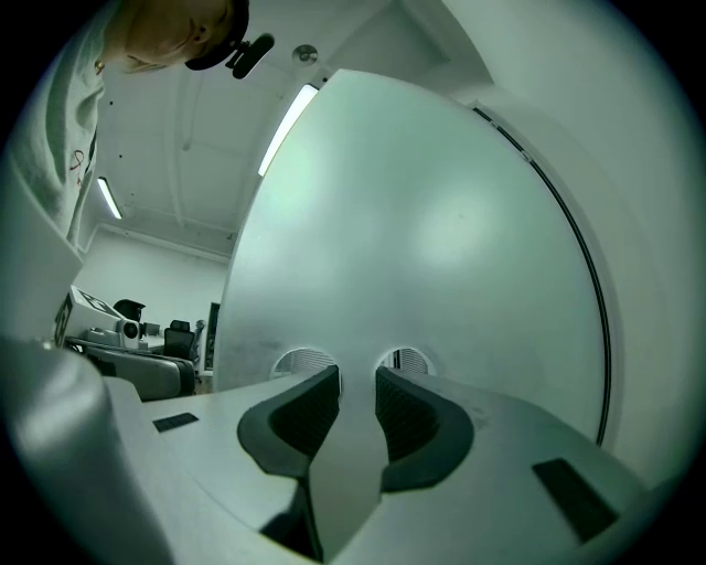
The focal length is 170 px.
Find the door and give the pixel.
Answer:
(419,244)

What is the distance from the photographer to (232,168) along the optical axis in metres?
2.043

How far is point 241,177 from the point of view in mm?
2264

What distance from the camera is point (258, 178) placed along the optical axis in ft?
7.909

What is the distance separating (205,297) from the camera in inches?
126.89

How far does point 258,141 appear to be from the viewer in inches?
69.78

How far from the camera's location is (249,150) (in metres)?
1.865

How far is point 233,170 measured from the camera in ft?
6.853
